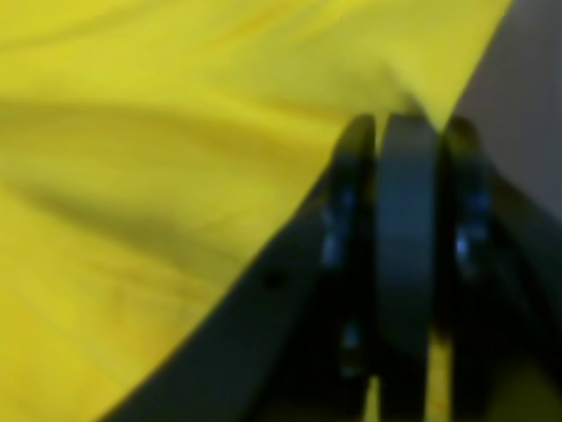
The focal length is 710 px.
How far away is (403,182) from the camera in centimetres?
9.2

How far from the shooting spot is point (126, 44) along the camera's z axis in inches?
6.53

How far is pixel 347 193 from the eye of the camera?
0.315ft

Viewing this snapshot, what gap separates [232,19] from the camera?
0.15m

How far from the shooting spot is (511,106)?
131mm

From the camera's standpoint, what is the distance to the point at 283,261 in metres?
0.09

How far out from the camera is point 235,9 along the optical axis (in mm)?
153

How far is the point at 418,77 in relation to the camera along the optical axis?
132 mm
